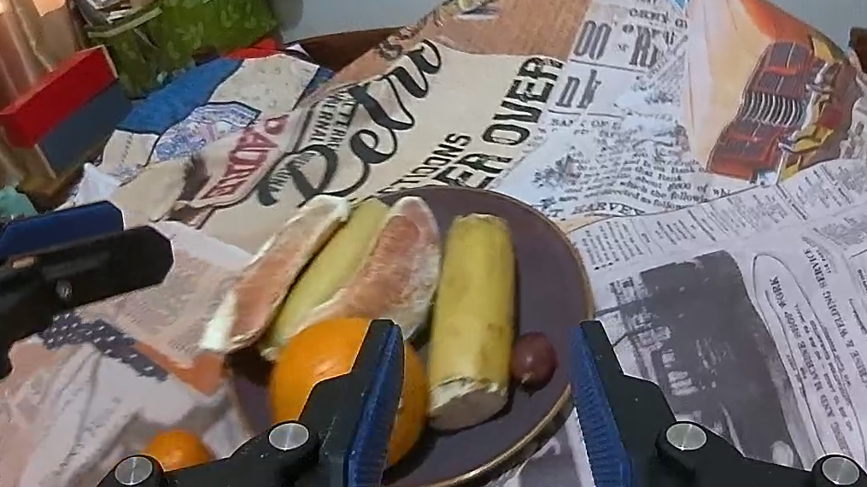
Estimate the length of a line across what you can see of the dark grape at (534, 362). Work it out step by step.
True span ≈ 2.6 cm
Endpoints: (534, 331), (534, 390)
Apparent span = 390 − 331 = 59 px
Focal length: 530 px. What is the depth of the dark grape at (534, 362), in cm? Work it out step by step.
Distance = focal length × true span ÷ apparent span = 530 × 2.6 ÷ 59 = 23.4 cm
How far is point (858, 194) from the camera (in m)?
0.302
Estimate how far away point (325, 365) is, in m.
0.187
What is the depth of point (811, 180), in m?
0.316
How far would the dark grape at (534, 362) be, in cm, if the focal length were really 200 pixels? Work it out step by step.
Distance = focal length × true span ÷ apparent span = 200 × 2.6 ÷ 59 = 8.8 cm
